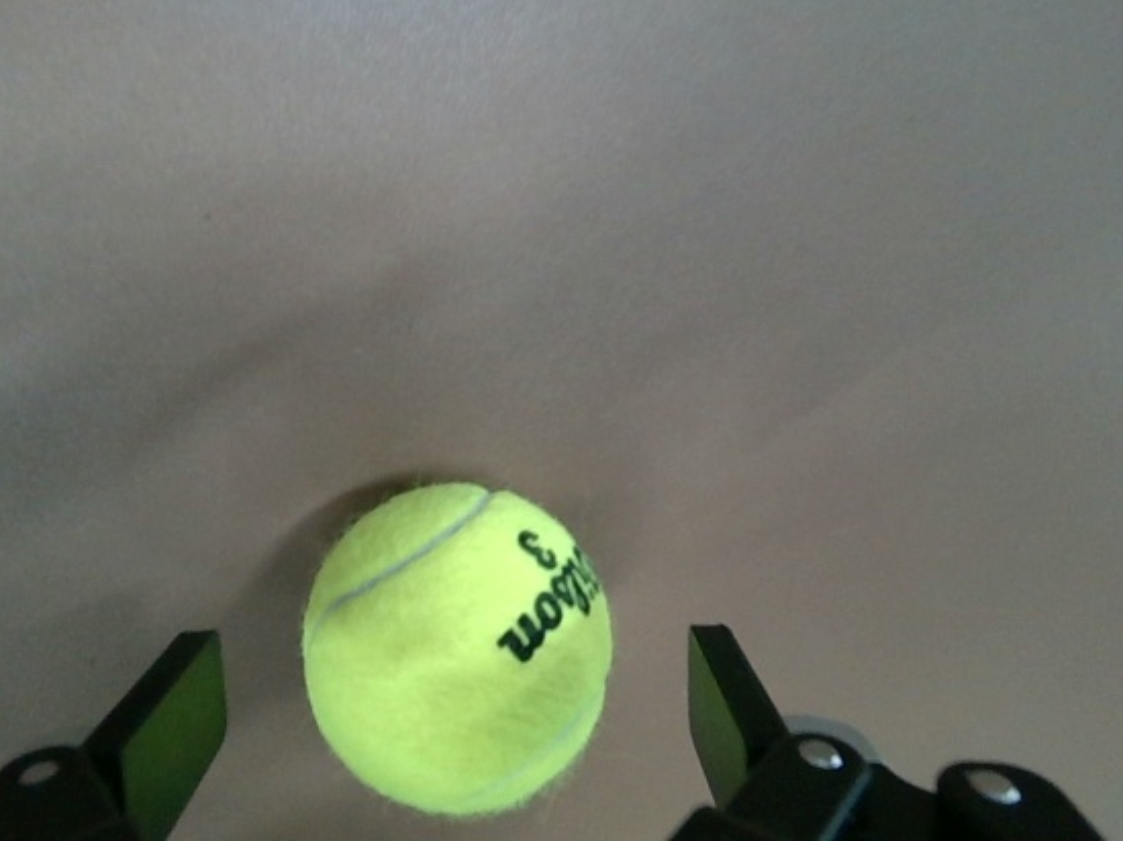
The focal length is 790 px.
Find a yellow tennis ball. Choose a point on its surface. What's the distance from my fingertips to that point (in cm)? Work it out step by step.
Where the fingertips would meet: pixel (456, 641), depth ~ 16.4 cm
Yellow tennis ball: pixel (456, 641), depth ~ 15.2 cm
Forward = object depth - fingertip depth = 15.2 - 16.4 = -1.2 cm
Right of the fingertips ~ 0.1 cm
Down from the fingertips ~ -0.4 cm
Total distance = sqrt(forward**2 + right**2 + down**2) = sqrt((-1.2)**2 + 0.1**2 + (-0.4)**2) = 1.3 cm
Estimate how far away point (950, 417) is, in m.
0.243
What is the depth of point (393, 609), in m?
0.157
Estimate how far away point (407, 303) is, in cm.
18.6
